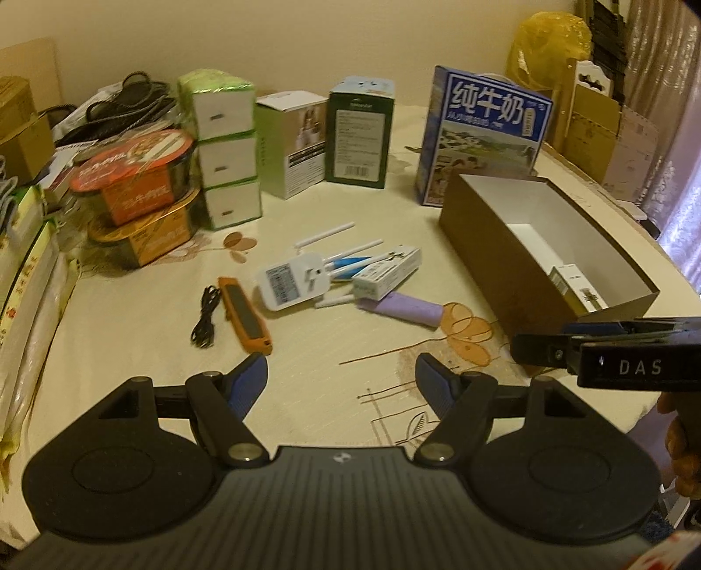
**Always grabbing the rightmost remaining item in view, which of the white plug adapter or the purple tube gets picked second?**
The white plug adapter.

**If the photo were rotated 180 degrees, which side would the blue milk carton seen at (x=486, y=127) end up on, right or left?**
Left.

